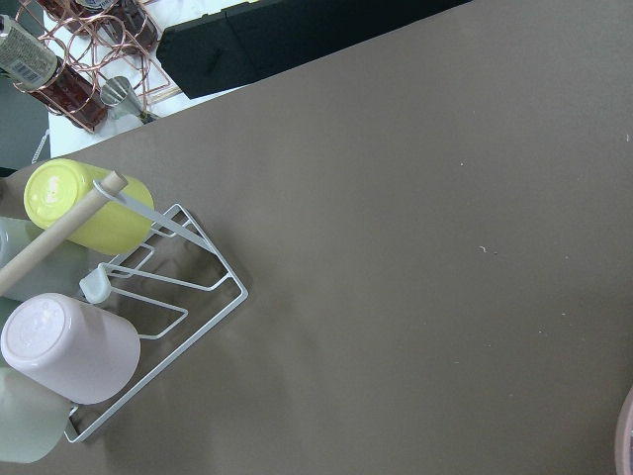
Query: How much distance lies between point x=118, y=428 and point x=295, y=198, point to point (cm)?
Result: It comes to 29.0 cm.
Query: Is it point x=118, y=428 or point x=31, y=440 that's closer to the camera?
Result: It's point x=31, y=440.
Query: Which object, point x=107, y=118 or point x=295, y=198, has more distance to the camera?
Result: I'd go with point x=107, y=118.
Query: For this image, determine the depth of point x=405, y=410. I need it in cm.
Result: About 39.9 cm.
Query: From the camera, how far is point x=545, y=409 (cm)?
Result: Depth: 37.4 cm.
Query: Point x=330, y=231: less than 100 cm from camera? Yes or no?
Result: yes
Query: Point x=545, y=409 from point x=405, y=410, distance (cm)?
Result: Roughly 11.3 cm.
